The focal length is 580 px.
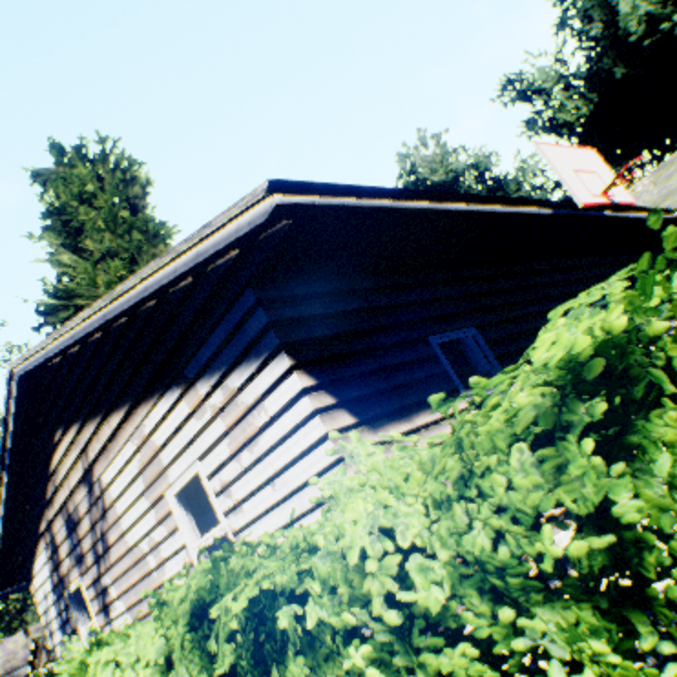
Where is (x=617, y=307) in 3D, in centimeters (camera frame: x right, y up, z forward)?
(67, 7, 145)

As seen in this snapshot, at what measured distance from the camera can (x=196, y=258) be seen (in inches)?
202

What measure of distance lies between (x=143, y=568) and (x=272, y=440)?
3.87 meters

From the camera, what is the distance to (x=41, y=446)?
10.1 m

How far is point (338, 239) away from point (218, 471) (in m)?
2.82

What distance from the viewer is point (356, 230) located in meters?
5.68

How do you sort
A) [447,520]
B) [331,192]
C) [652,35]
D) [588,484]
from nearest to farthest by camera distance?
[588,484]
[447,520]
[331,192]
[652,35]

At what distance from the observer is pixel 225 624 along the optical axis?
3.04 metres

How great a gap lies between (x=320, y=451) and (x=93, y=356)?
4.49 m

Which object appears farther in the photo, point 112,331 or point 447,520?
point 112,331

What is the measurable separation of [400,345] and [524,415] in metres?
4.46

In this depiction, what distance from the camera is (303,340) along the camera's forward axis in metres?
5.52

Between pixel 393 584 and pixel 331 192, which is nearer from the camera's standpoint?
pixel 393 584

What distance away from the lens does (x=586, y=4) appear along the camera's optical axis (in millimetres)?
26723

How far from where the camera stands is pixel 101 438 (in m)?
8.30

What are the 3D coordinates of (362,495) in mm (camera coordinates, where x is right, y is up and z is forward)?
(89, -649, 2373)

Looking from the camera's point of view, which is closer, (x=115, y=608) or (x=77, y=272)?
(x=115, y=608)

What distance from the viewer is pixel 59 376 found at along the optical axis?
9.08m

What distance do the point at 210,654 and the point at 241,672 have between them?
296mm

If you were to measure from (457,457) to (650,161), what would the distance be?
31.4 m

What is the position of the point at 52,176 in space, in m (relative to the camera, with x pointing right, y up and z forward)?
(-11.25, 6.28, 22.49)

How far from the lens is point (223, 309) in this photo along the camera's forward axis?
583 centimetres

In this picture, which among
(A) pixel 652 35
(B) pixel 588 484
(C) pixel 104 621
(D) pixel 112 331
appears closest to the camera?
(B) pixel 588 484
